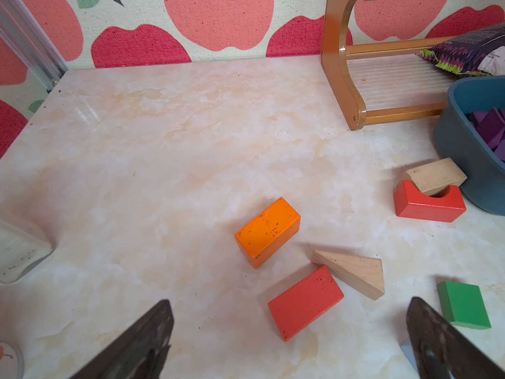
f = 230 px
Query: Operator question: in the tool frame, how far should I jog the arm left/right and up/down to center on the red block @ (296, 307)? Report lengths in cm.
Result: 0.8 cm to the right, then 8.9 cm down
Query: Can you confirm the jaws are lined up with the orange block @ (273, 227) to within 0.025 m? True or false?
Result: false
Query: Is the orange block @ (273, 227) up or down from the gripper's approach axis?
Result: down
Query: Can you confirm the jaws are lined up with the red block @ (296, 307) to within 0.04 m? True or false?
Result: false
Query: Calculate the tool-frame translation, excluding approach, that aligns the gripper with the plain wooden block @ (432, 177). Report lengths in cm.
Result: 15.7 cm to the right, then 2.5 cm down
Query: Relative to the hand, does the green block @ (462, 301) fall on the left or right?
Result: right
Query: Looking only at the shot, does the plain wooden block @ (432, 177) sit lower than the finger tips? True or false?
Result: false
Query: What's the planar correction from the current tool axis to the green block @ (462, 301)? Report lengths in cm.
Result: 14.8 cm to the right, then 8.8 cm down
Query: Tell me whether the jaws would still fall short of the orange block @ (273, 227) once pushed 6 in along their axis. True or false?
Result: false
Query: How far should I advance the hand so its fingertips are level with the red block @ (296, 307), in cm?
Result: 6.3 cm
